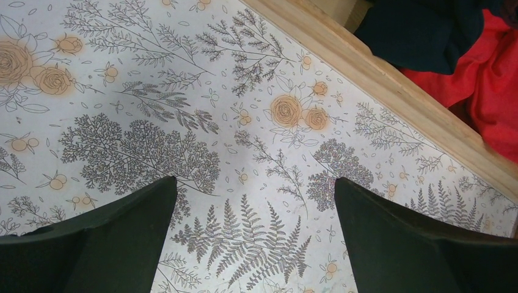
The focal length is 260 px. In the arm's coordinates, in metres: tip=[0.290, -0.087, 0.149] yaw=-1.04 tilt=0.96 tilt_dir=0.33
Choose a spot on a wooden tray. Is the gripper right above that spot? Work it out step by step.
Wooden tray: pixel (295, 15)
Going straight down, the gripper lands at: (219, 174)
Error right in the image ≈ 0.073 m
Error up in the image ≈ 0.172 m
Image right, in the arm's axes = (cos(yaw), sin(yaw)) = (cos(-1.04), sin(-1.04)) = (0.506, -0.862)
Image up, in the arm's axes = (-sin(yaw), cos(yaw)) = (0.862, 0.506)
Move = error right * image right + error up * image up = 0.073 * (0.506, -0.862) + 0.172 * (0.862, 0.506) = (0.185, 0.024) m
Target = tip + move = (0.290, -0.087) + (0.185, 0.024) = (0.475, -0.063) m
Length of the move = sqrt(0.185^2 + 0.024^2) = 0.187 m
Lined up (within 0.02 m)? 0.187 >= 0.02, so no
